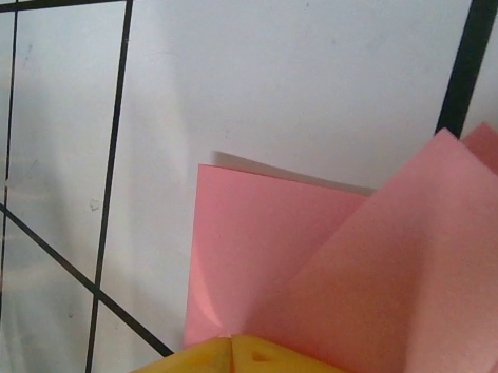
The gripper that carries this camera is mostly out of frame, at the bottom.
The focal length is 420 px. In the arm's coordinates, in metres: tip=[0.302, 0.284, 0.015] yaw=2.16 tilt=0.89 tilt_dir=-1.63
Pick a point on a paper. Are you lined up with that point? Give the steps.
Paper: pixel (415, 287)
Going straight down, the gripper lands at: (250, 351)
Gap right in the picture ≈ 0.039 m
Gap up in the picture ≈ 0.019 m
Picture right, in the arm's axes = (cos(yaw), sin(yaw)) = (cos(2.16), sin(2.16)) = (-0.556, 0.831)
Picture up, in the arm's axes = (-sin(yaw), cos(yaw)) = (-0.831, -0.556)
Move = gap right * picture right + gap up * picture up = 0.039 * (-0.556, 0.831) + 0.019 * (-0.831, -0.556) = (-0.037, 0.022) m
New position = tip + move = (0.302, 0.284) + (-0.037, 0.022) = (0.265, 0.306) m
Length of the move = sqrt((-0.037)^2 + 0.022^2) = 0.043 m
Lined up (within 0.02 m)? 0.043 >= 0.02, so no
